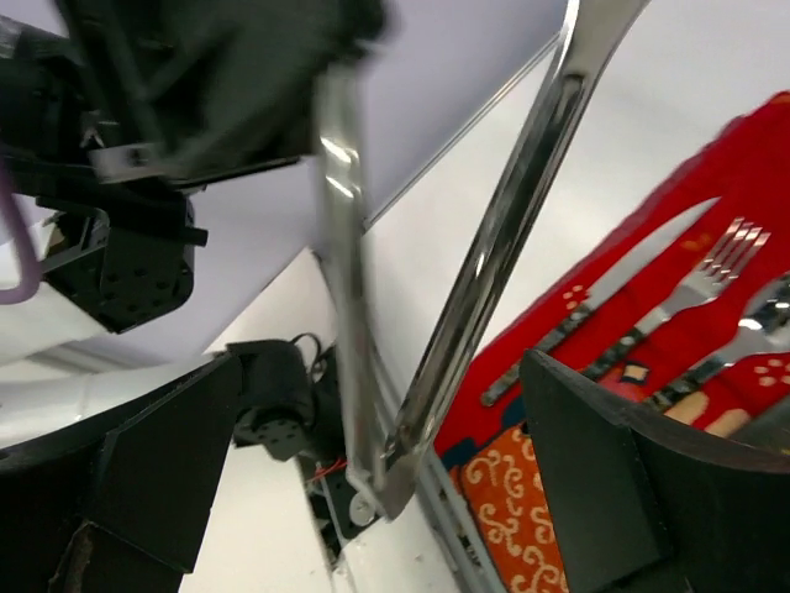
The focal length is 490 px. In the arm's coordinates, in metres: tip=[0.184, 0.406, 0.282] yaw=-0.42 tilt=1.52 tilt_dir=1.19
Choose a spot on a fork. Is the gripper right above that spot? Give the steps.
Fork: at (722, 264)
Spot straight below the gripper: (617, 512)
Offset right in the picture ~ 0.112 m
Offset up in the picture ~ 0.142 m
Picture right, in the arm's axes = (cos(yaw), sin(yaw)) = (cos(-0.42), sin(-0.42)) = (0.913, -0.408)
Picture up, in the arm's axes = (-sin(yaw), cos(yaw)) = (0.408, 0.913)
Move = offset right * picture right + offset up * picture up = 0.112 * (0.913, -0.408) + 0.142 * (0.408, 0.913) = (0.160, 0.084) m
Goal = tip + move = (0.184, 0.406) + (0.160, 0.084) = (0.344, 0.490) m
Distance to move = sqrt(0.160**2 + 0.084**2) = 0.181 m
Lined up (within 0.02 m)? 0.181 >= 0.02, so no
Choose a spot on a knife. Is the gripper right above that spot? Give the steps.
Knife: at (664, 235)
Spot straight below the gripper: (617, 512)
Offset right in the picture ~ 0.087 m
Offset up in the picture ~ 0.183 m
Picture right, in the arm's axes = (cos(yaw), sin(yaw)) = (cos(-0.42), sin(-0.42)) = (0.913, -0.408)
Picture up, in the arm's axes = (-sin(yaw), cos(yaw)) = (0.408, 0.913)
Move = offset right * picture right + offset up * picture up = 0.087 * (0.913, -0.408) + 0.183 * (0.408, 0.913) = (0.154, 0.132) m
Goal = tip + move = (0.184, 0.406) + (0.154, 0.132) = (0.338, 0.538) m
Distance to move = sqrt(0.154**2 + 0.132**2) = 0.203 m
Lined up (within 0.02 m)? 0.203 >= 0.02, so no
